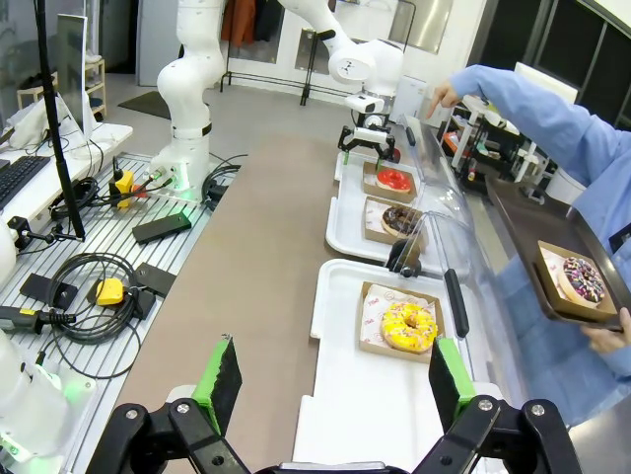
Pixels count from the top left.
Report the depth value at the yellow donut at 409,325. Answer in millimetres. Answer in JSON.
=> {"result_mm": 557}
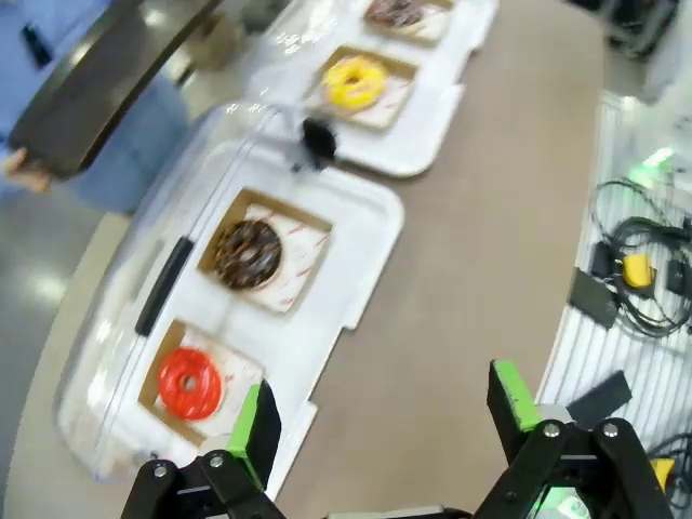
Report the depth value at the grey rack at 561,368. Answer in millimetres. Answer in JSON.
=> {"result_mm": 569}
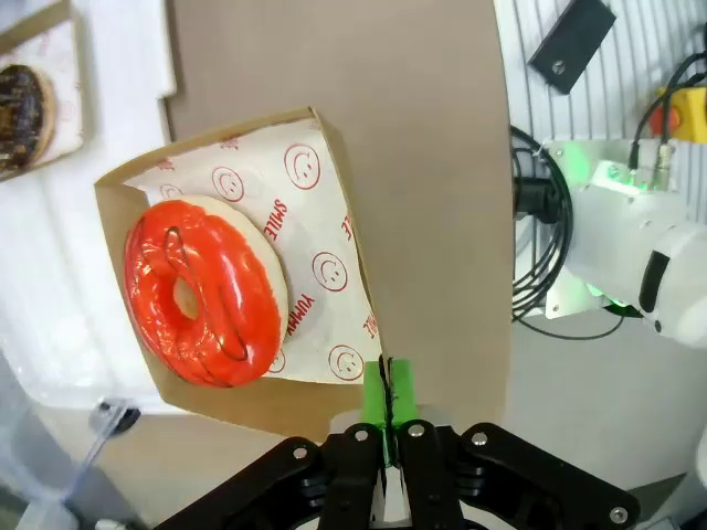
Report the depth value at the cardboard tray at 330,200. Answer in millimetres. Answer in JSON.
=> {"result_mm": 151}
